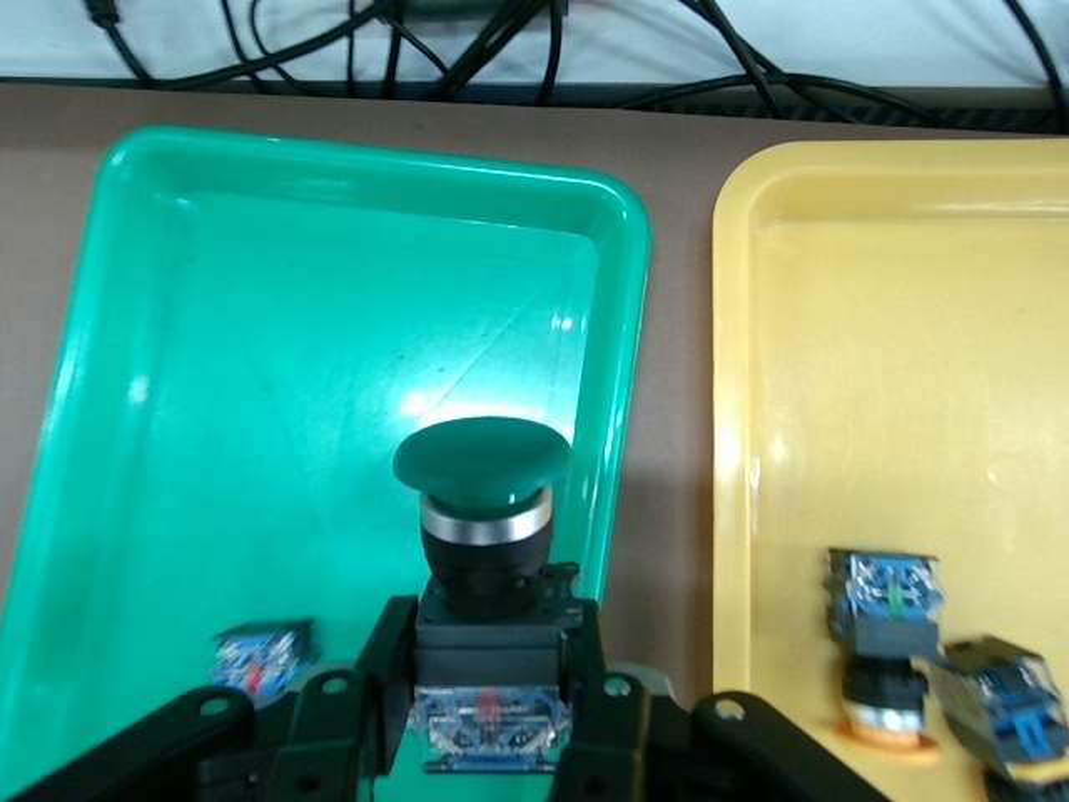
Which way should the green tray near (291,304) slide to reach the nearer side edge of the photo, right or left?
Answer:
left
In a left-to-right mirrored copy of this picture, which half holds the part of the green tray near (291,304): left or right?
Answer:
right
